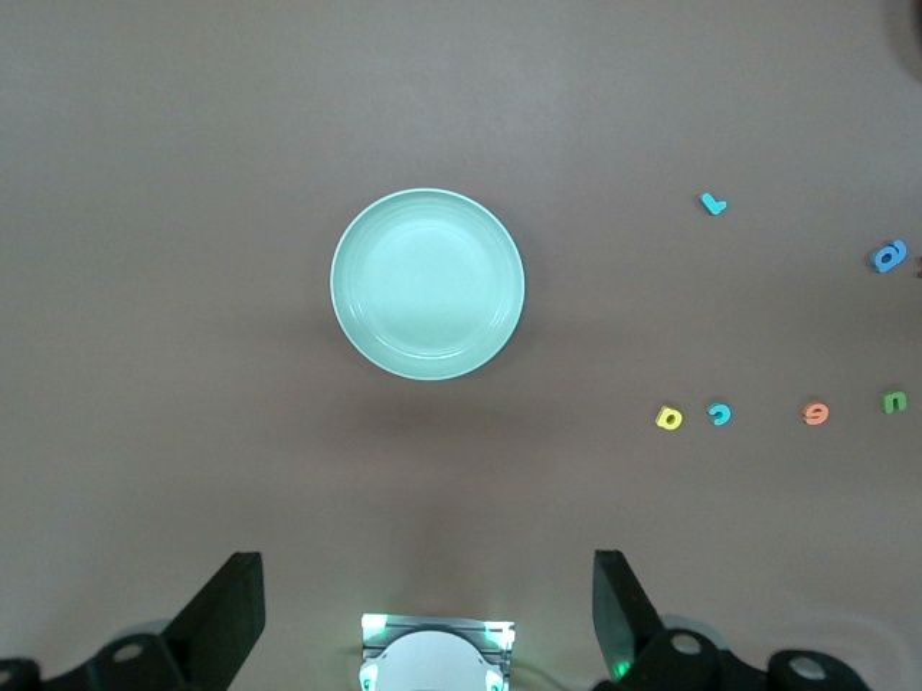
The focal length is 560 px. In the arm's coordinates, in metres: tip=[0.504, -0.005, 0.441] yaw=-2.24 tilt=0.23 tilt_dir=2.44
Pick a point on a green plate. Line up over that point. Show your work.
Green plate: pixel (428, 282)
Spot straight below the gripper: (458, 279)
Error right in the picture ~ -0.031 m
Error up in the picture ~ -0.003 m
Picture right, in the arm's axes = (cos(yaw), sin(yaw)) = (cos(-2.24), sin(-2.24)) = (-0.620, -0.784)
Picture up, in the arm's axes = (-sin(yaw), cos(yaw)) = (0.784, -0.620)
Move = error right * picture right + error up * picture up = -0.031 * (-0.620, -0.784) + (-0.003) * (0.784, -0.620) = (0.017, 0.026) m
New position = tip + move = (0.504, -0.005) + (0.017, 0.026) = (0.521, 0.021) m
Distance to move = sqrt(0.017**2 + 0.026**2) = 0.031 m
Already lined up (within 0.02 m)? 0.031 >= 0.02, so no
